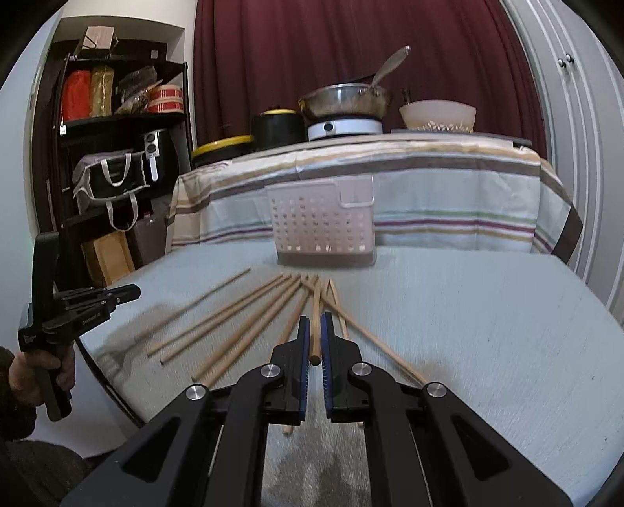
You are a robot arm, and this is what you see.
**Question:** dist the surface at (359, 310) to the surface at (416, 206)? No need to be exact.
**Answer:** 345 mm

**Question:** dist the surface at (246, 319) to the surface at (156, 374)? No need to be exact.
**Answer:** 134 mm

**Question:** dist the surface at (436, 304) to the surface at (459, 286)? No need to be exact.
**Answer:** 63 mm

